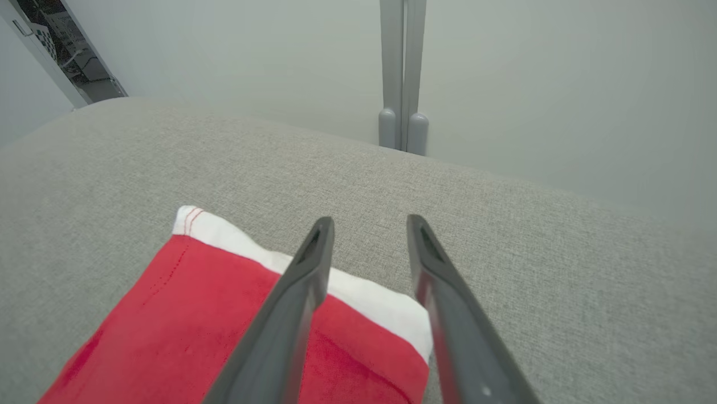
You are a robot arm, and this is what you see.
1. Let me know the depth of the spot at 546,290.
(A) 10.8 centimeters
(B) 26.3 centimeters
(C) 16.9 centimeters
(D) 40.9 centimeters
C
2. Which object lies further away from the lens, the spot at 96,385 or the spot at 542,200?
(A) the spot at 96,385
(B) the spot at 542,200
B
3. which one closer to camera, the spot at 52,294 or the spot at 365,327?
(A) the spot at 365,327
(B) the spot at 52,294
A
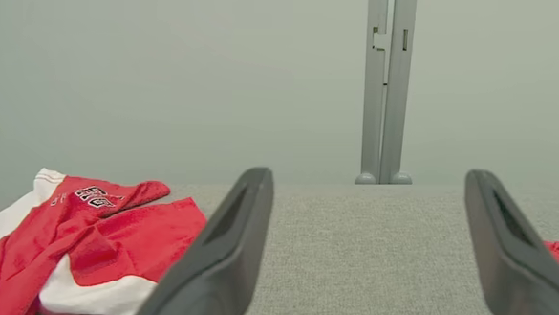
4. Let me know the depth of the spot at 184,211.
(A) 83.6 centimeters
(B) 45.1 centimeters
B
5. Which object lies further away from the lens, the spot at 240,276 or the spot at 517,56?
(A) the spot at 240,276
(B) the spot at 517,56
B
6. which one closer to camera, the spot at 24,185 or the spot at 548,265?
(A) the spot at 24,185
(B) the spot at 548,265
B
